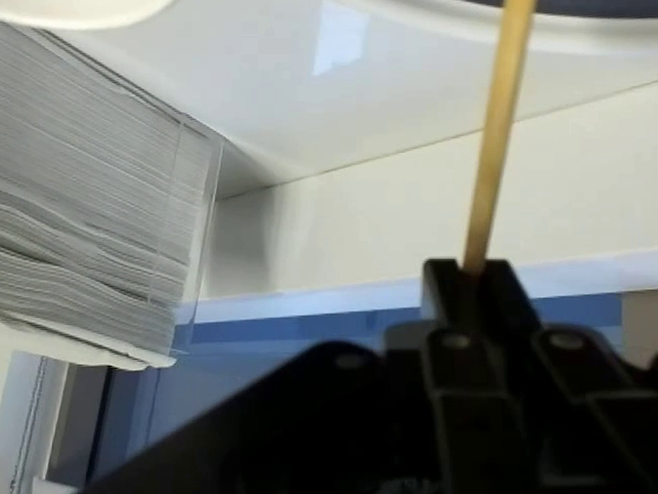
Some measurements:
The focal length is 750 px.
> Compute the norm of the vector from the stirrer seen at (512,52) to the napkin box seen at (27,187). (in cm) Format: JSON
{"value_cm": 39.1}
> Compute the norm of the vector from the point at (88,410) to the point at (71,41). (in cm) Format: JSON
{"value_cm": 79.6}
> Compute the norm of the vector from the point at (36,312) to the point at (129,392). (in cm) Format: JSON
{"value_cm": 77.0}
> Compute the norm of the vector from the point at (160,112) to the point at (656,19). (in cm) Format: JSON
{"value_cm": 34.9}
> What's the camera's distance to the napkin box seen at (27,187) (cm)? Format: JSON
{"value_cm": 46.0}
> Compute the depth of the point at (129,392) in camera coordinates. (in cm) Format: JSON
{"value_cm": 119.7}
> Under 33cm from the camera, the point at (36,312)? Format: JSON
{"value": false}
